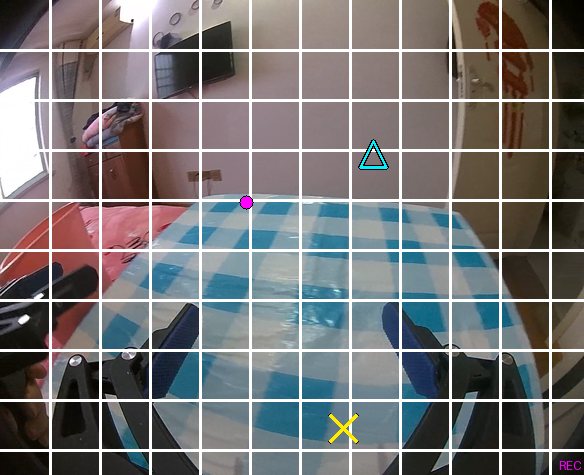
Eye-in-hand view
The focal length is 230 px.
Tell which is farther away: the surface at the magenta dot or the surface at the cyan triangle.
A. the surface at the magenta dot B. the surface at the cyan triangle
B.
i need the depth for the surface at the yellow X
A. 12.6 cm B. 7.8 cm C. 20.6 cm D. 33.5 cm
A.
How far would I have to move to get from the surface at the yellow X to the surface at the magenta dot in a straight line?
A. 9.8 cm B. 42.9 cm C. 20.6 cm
B.
